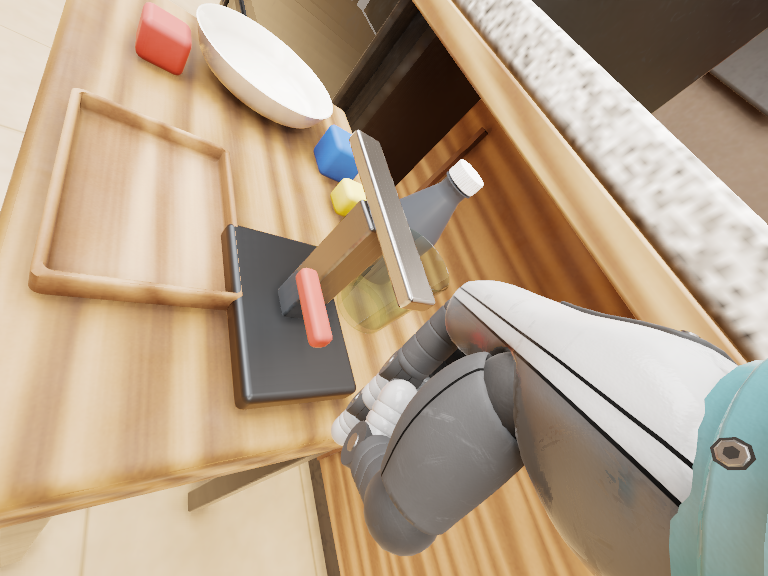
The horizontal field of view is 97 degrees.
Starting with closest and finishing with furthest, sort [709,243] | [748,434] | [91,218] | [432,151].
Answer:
1. [748,434]
2. [91,218]
3. [709,243]
4. [432,151]

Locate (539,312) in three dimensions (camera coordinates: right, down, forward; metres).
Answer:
(0.040, 0.006, 0.087)

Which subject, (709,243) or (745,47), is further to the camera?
(745,47)

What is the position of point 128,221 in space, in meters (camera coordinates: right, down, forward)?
(-0.190, -0.049, 0.252)

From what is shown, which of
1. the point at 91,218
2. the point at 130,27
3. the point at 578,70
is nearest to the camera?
the point at 91,218

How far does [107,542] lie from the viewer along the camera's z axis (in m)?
0.709

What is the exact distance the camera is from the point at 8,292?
7.51 inches

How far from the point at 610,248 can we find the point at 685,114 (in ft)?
15.707

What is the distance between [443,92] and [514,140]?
0.503 metres

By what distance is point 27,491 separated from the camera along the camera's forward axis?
159mm

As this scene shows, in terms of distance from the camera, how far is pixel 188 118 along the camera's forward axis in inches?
14.32

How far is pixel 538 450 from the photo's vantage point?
0.212ft

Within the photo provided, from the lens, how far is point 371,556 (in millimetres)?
838

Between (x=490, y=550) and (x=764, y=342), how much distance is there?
0.574m

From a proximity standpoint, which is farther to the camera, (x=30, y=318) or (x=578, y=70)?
(x=578, y=70)

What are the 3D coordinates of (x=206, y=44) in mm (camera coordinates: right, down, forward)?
(-201, -276, 386)

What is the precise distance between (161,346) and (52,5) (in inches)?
80.24

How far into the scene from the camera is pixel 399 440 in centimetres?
8.9

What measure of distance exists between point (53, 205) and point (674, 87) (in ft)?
5.155

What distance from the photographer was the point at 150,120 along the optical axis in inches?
11.77

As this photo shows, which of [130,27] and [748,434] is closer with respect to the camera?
[748,434]

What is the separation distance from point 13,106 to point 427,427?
1633 mm

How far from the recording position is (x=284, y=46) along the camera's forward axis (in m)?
0.518
